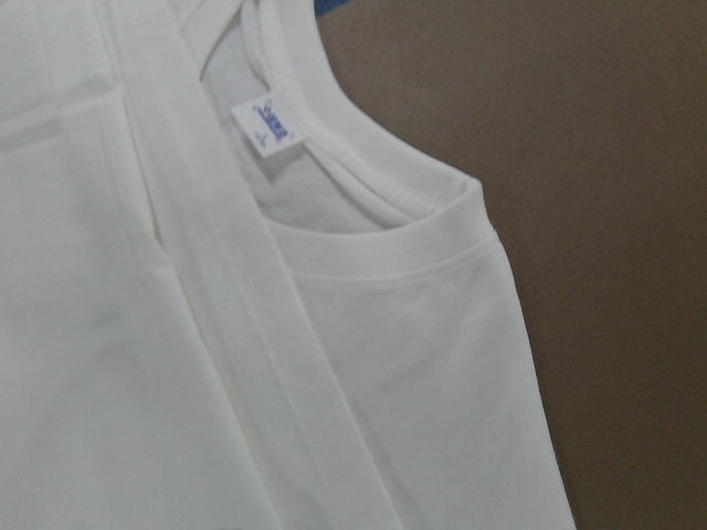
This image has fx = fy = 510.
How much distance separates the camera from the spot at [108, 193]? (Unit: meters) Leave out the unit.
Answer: 0.244
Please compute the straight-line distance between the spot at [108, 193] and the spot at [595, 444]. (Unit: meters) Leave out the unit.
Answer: 0.241
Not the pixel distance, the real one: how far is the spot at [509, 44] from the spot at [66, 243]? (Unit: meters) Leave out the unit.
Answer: 0.229
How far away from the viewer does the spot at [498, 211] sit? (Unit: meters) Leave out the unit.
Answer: 0.225
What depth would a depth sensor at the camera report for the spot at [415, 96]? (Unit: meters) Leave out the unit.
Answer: 0.239
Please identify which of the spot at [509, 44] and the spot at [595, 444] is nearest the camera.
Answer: spot at [595, 444]
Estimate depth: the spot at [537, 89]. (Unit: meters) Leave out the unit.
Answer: 0.234
